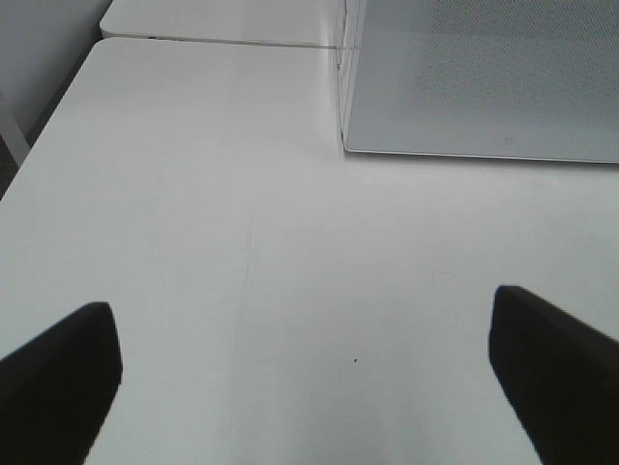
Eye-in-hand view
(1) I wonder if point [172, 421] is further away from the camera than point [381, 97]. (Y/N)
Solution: N.
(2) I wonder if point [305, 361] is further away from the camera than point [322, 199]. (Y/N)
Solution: N.
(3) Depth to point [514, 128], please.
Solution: The depth is 495 mm.
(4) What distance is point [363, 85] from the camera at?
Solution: 462 mm from the camera.
